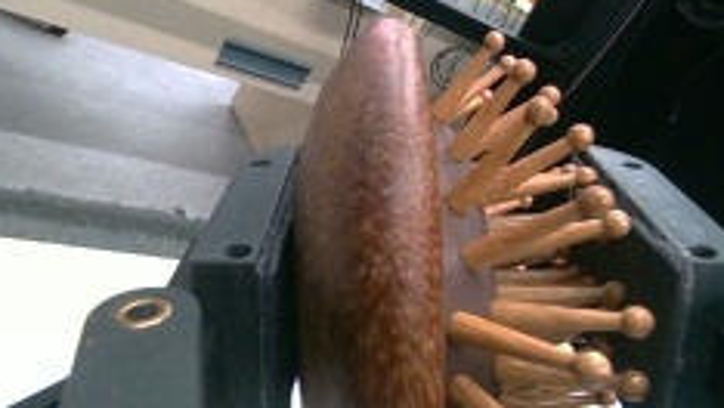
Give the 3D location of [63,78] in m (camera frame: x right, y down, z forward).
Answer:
(-0.759, -0.319, 1.695)

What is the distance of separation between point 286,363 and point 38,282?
0.926ft

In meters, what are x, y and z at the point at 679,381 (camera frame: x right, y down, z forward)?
(0.039, 0.022, 0.082)

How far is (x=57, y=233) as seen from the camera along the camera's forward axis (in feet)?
4.11

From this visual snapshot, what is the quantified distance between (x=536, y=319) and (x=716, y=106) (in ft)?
4.58

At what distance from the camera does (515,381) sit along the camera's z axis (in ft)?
0.30

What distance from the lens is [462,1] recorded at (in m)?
1.48

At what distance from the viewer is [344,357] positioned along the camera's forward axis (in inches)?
2.95

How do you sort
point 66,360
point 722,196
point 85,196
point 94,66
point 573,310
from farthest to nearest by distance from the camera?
point 94,66, point 85,196, point 722,196, point 66,360, point 573,310

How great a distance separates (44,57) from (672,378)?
1.90 meters

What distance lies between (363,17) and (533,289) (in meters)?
1.37

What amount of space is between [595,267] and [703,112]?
139.2 centimetres

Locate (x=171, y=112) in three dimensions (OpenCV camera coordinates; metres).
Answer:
(-0.522, -0.252, 1.837)

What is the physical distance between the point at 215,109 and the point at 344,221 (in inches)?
77.73

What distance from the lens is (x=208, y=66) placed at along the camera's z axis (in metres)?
1.39

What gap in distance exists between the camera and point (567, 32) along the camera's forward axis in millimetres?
1310

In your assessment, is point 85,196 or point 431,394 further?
point 85,196

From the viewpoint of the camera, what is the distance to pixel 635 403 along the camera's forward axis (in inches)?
3.47

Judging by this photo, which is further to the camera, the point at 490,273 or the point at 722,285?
the point at 490,273

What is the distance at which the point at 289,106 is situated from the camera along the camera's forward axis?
5.763ft

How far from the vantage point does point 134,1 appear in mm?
1236

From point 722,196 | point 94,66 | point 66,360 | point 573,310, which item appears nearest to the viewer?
point 573,310
